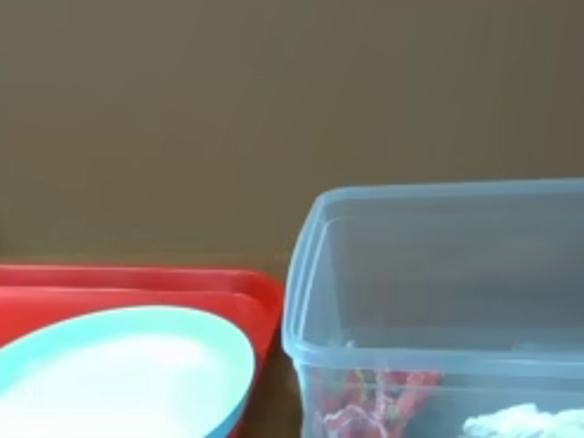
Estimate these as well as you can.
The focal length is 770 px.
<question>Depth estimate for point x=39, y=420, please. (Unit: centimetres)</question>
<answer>42.5</answer>
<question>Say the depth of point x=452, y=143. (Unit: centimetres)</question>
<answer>57.6</answer>
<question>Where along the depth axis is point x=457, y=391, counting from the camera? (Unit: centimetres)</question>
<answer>30.2</answer>
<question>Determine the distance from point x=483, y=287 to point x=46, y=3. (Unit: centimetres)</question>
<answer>37.2</answer>
